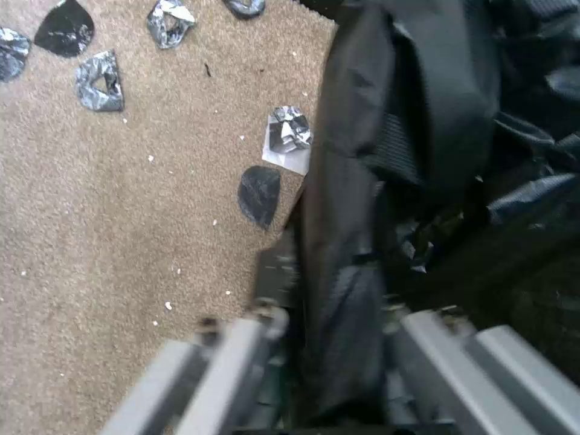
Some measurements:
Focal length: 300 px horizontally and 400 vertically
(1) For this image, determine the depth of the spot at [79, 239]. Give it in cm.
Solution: 30.1
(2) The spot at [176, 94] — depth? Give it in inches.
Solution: 14.3
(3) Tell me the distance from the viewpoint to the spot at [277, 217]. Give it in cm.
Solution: 36.7
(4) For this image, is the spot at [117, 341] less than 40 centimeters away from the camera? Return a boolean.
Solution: true
